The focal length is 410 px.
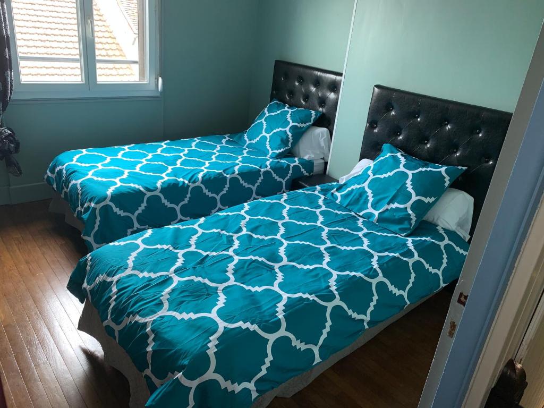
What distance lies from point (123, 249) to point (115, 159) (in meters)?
1.21

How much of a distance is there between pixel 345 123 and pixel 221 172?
39.6 inches

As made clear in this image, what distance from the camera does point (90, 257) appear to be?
1870mm

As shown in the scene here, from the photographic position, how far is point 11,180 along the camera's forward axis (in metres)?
3.16

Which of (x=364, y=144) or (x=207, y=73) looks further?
(x=207, y=73)

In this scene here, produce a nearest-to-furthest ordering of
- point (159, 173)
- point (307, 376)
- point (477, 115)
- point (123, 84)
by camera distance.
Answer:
point (307, 376) < point (477, 115) < point (159, 173) < point (123, 84)

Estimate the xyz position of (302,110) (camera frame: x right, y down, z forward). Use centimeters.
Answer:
(24, -76, 330)

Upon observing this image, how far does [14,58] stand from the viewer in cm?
290

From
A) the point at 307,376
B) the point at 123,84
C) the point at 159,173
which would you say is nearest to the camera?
the point at 307,376

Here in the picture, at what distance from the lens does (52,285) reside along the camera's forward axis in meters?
2.34

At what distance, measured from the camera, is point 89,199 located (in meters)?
2.38

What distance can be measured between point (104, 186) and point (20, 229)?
0.89 metres

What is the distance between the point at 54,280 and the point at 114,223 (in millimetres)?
470

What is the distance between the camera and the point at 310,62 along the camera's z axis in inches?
134

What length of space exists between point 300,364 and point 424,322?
3.49 ft

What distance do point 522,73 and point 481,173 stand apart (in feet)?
1.83

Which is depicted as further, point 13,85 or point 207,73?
point 207,73

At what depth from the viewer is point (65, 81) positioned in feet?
10.3

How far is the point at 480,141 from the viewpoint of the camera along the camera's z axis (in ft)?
7.55

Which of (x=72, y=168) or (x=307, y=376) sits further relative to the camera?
(x=72, y=168)

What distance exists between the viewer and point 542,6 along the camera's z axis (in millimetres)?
2029

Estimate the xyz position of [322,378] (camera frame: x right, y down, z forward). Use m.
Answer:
(0.23, 0.80, 1.88)

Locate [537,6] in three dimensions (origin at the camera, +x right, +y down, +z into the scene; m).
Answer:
(1.32, -0.98, 2.04)
